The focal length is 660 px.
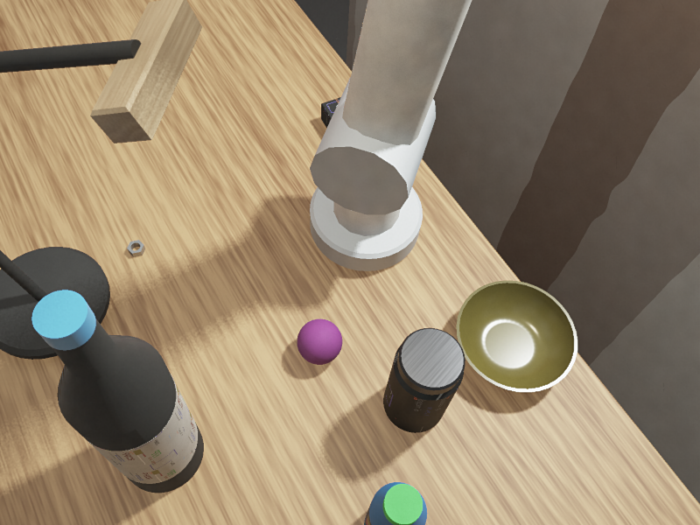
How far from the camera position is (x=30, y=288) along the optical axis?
0.665 metres

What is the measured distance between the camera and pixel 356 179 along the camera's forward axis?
618 millimetres

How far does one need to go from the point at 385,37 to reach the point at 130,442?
1.141ft

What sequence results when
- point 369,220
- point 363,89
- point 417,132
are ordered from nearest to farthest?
1. point 363,89
2. point 417,132
3. point 369,220

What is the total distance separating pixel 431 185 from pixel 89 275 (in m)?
0.405

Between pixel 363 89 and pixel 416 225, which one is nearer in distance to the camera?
pixel 363 89

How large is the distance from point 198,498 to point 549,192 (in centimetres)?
84.2

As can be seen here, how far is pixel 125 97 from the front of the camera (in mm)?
340

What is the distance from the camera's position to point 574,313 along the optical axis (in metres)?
1.293

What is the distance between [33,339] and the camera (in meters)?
0.664

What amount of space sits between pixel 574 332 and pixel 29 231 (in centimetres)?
60.5

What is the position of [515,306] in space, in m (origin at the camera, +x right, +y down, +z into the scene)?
(0.179, 0.048, 0.717)

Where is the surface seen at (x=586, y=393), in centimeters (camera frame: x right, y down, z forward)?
(24.4, 13.5, 68.3)

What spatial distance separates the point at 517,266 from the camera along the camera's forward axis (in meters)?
1.403

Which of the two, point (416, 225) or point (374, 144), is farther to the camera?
point (416, 225)

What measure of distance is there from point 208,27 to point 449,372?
62.8 cm

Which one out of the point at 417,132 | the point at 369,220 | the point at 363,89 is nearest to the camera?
the point at 363,89

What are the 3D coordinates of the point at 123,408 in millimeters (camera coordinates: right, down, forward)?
(-151, 97, 443)

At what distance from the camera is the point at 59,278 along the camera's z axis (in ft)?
2.295

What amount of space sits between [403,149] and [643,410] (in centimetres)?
88.7

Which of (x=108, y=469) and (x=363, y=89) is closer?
(x=363, y=89)

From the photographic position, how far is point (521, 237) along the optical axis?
1343 mm

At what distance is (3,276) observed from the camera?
698mm
